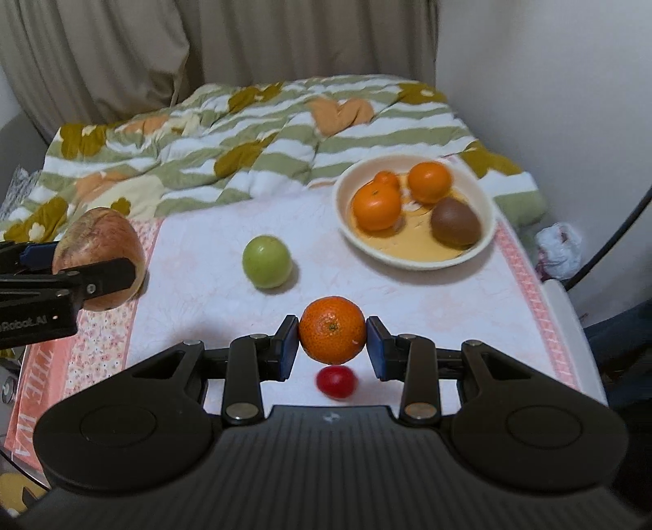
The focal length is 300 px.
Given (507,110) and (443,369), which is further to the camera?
(507,110)

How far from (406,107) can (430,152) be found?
27.4cm

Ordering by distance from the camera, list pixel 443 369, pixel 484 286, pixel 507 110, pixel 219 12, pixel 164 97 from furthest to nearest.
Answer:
pixel 164 97, pixel 219 12, pixel 507 110, pixel 484 286, pixel 443 369

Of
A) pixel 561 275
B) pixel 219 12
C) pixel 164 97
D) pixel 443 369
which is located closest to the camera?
pixel 443 369

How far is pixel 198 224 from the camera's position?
1.301 ft

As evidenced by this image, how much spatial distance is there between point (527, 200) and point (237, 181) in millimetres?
641

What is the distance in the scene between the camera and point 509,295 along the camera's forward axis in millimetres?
292

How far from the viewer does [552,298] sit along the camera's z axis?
258 mm

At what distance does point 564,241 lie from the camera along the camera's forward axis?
0.638 meters

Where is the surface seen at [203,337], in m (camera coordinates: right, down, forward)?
(-0.132, 0.088, 0.291)

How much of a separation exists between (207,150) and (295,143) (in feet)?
0.934

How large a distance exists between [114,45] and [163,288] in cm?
130.9

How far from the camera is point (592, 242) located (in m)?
0.566

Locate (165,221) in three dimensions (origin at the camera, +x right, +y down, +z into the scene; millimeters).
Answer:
(-247, -48, 409)

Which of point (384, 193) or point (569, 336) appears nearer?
point (569, 336)

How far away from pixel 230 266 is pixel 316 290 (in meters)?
0.109

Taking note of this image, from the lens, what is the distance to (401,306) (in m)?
0.300

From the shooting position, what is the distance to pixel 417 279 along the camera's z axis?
12.54 inches

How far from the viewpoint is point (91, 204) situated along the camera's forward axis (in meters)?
0.702

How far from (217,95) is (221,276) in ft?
3.519

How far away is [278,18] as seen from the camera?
3.394ft

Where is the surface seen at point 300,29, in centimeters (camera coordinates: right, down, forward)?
(-12.9, -99.6, 108.8)

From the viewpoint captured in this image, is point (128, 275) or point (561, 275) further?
point (561, 275)
